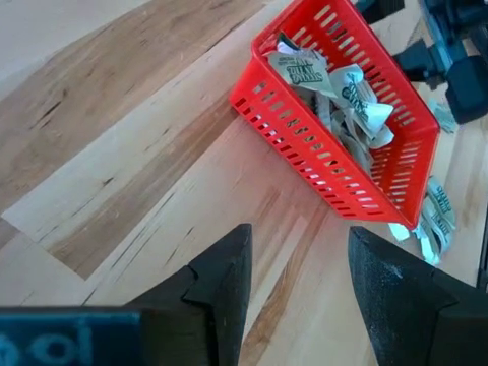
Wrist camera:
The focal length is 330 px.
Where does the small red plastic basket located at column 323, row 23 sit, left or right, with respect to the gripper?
right
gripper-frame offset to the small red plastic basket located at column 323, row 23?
1.0 in to the right; 3.4 in up; 7.1 in forward
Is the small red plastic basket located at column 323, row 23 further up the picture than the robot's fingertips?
yes
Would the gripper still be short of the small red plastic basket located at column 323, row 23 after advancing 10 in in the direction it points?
no
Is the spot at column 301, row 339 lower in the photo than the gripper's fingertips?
yes
